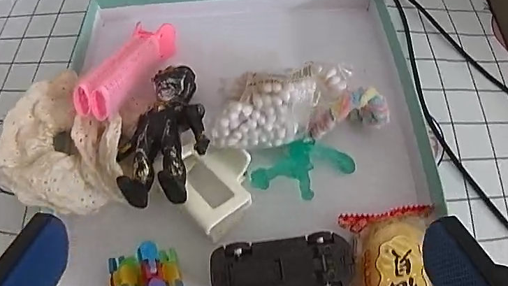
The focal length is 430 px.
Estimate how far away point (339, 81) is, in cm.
25.3
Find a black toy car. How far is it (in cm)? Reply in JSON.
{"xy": [281, 271], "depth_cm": 20.6}
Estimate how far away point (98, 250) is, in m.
0.240
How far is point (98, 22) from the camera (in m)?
0.338
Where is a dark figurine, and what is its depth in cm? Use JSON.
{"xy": [165, 137], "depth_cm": 23.3}
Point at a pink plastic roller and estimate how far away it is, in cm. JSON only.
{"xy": [126, 74], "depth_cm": 25.4}
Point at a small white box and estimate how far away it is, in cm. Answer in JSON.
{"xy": [217, 193], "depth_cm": 23.2}
